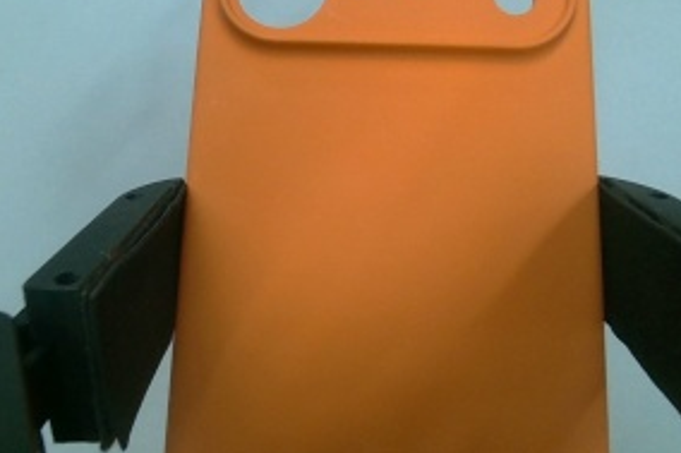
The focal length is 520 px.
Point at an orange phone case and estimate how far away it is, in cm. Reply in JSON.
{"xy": [389, 334], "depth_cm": 8.1}
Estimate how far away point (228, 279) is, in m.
0.083
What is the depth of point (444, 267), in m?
0.082
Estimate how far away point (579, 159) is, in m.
0.086
